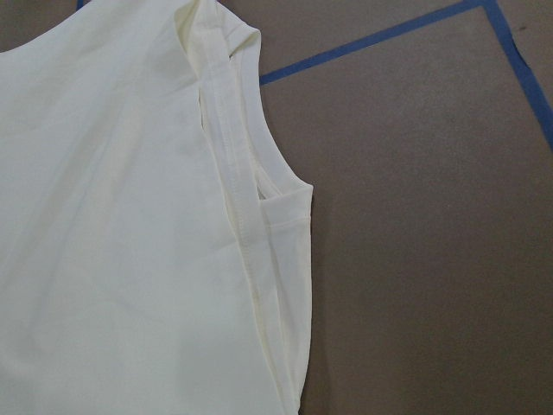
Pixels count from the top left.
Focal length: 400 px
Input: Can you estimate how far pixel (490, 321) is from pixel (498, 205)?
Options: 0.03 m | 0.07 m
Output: 0.07 m
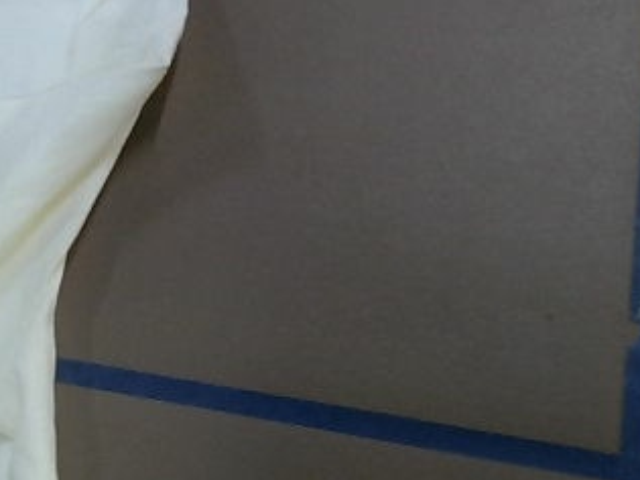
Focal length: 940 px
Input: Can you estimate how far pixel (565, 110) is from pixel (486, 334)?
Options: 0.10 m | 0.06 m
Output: 0.10 m
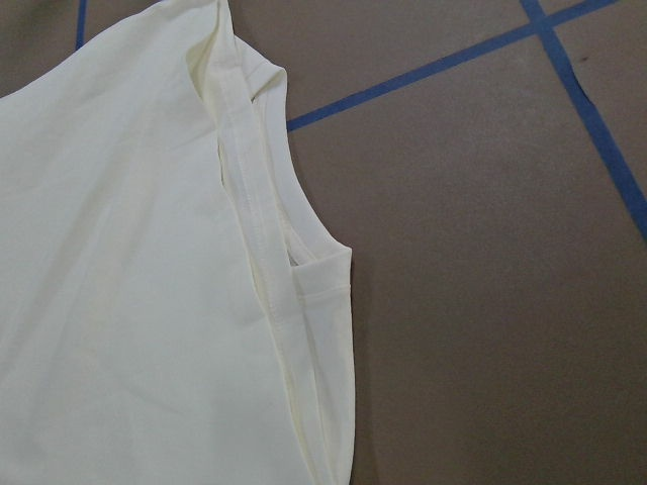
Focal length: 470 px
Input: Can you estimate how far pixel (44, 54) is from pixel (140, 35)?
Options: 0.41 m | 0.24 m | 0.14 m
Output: 0.14 m
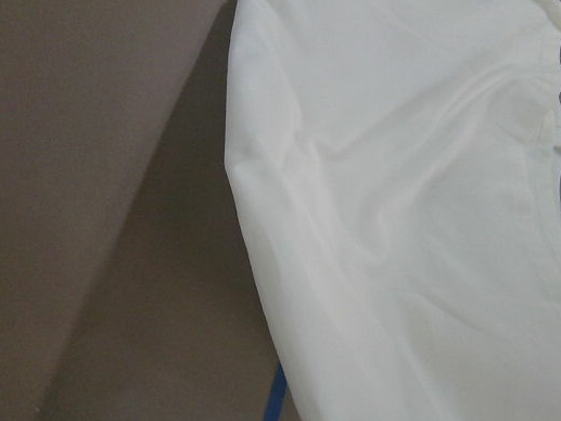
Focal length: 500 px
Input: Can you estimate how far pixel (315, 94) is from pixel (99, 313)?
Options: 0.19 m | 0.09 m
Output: 0.19 m
